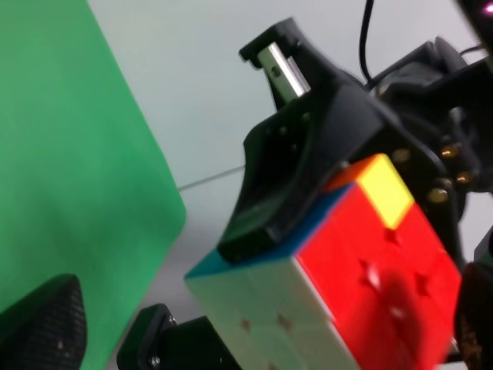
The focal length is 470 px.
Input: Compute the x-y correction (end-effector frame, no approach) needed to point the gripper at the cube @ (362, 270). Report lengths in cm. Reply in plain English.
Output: 2.9 cm to the right and 0.2 cm up, then it's aligned.
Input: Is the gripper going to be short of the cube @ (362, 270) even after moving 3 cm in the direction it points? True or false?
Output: False.
